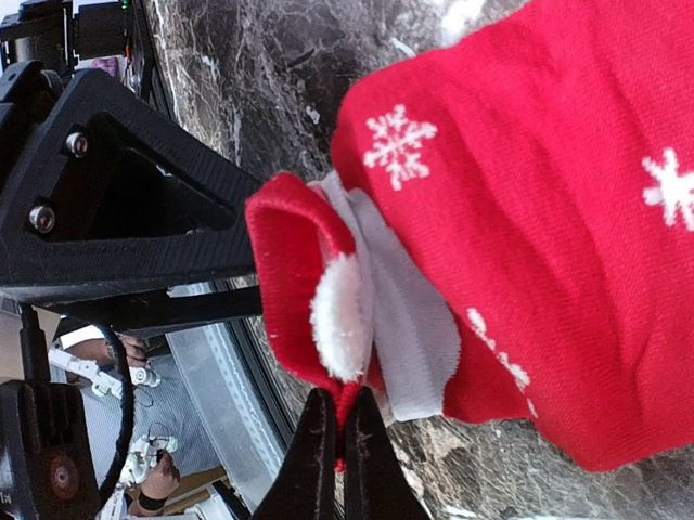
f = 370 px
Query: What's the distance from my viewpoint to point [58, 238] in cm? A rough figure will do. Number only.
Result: 8
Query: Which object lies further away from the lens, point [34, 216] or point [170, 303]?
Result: point [170, 303]
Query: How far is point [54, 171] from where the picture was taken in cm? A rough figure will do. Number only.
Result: 7
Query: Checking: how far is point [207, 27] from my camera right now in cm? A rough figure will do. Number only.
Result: 16
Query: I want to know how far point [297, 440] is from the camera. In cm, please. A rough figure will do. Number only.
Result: 6
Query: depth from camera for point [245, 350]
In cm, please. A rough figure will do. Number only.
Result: 24
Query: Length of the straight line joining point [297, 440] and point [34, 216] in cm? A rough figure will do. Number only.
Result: 8
